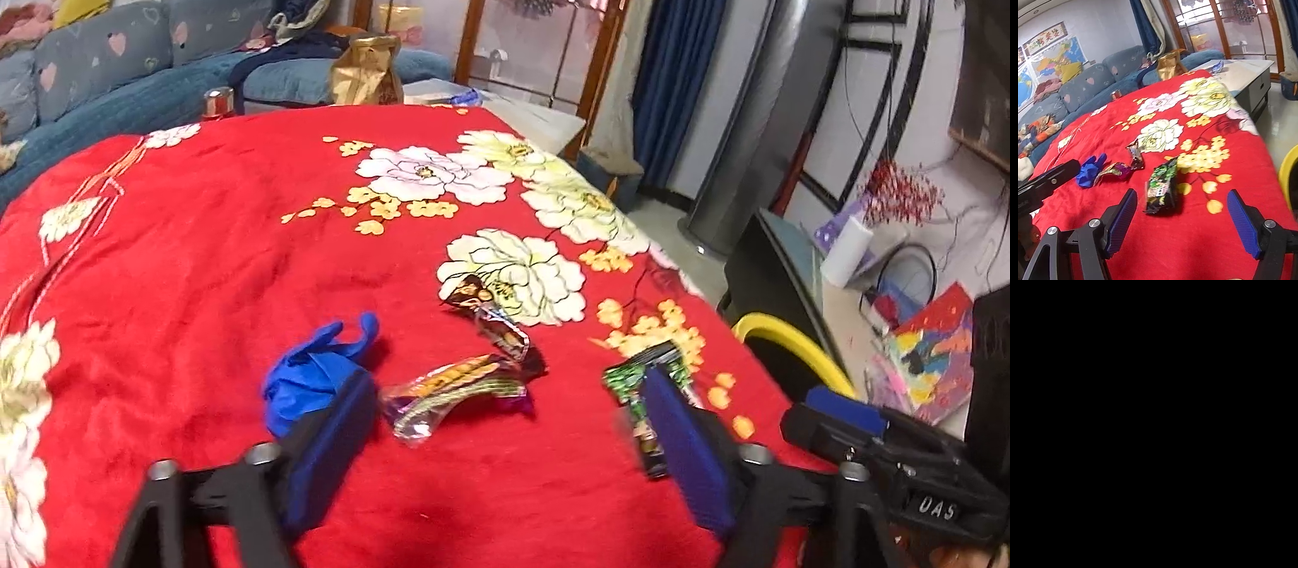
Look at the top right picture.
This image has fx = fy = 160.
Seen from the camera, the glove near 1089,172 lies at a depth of 28.4 cm.
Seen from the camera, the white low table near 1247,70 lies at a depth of 91.6 cm.
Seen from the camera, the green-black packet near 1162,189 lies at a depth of 19.1 cm.
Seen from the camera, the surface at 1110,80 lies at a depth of 255.2 cm.
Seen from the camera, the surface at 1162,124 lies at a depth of 34.7 cm.
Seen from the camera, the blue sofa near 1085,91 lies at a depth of 232.2 cm.
